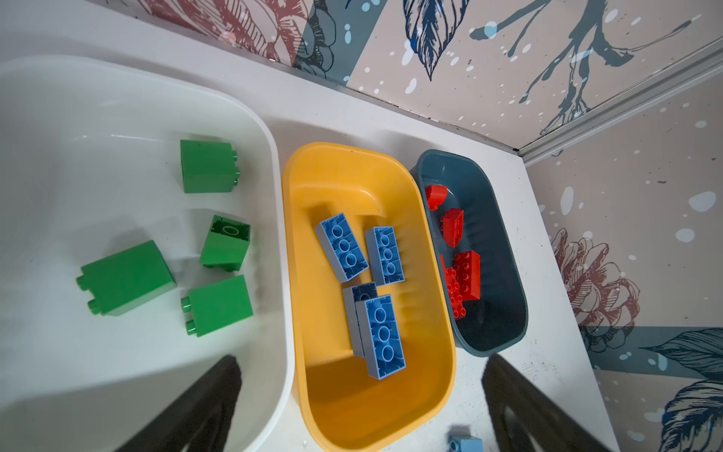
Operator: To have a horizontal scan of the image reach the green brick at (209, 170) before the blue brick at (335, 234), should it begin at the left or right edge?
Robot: left
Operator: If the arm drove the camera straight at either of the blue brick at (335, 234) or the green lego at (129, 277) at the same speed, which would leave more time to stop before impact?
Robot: the blue brick
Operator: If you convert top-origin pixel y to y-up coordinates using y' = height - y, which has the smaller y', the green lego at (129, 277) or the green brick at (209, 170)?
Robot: the green lego
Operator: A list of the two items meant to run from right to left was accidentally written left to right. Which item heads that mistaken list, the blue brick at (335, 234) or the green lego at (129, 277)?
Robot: the green lego
